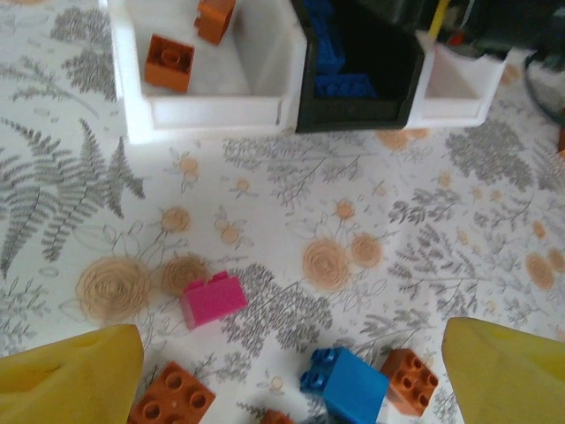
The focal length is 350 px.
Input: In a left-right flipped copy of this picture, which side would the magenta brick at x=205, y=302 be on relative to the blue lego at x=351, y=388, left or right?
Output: right
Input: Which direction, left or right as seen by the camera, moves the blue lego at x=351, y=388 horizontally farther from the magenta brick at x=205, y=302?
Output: right
